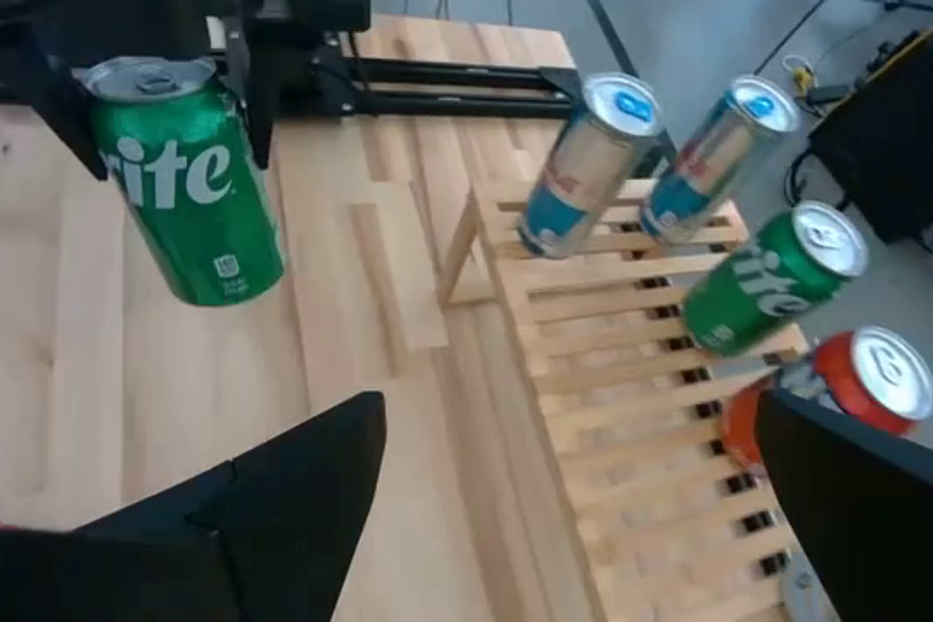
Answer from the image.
Suppose I mirror this picture across its horizontal axis. Would the green can at (166, 120) then appear on the right or left?
Options: right | left
left
Which side of centre, left or right, is the only one the green can at (166, 120) is absent from?
Options: right | left
right
Scanning this image right to left, as in Arabic, would you reach the orange can at (864, 374) before or after the centre?
Options: before | after
before
When a scanner sweeps this picture from top to bottom, does it reach the green can at (166, 120) later than the orange can at (864, 374)?
Options: no | yes
no
